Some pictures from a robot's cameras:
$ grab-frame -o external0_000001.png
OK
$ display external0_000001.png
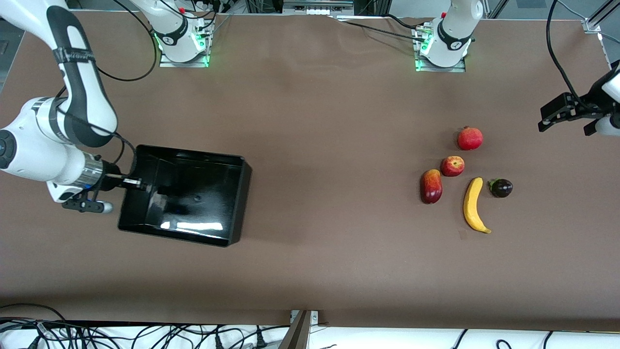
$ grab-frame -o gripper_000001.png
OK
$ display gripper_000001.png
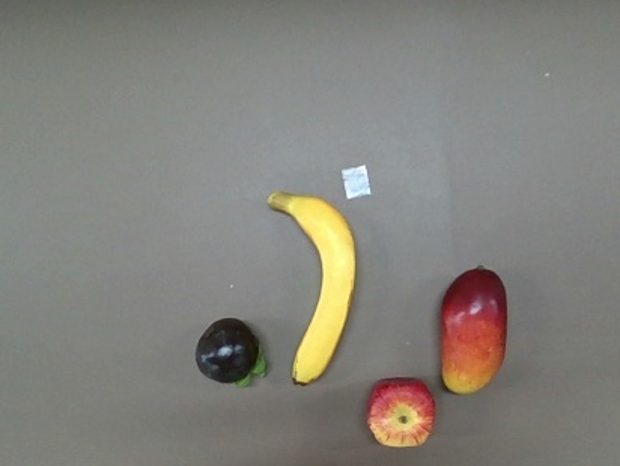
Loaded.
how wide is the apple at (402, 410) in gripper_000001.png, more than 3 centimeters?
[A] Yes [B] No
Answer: A
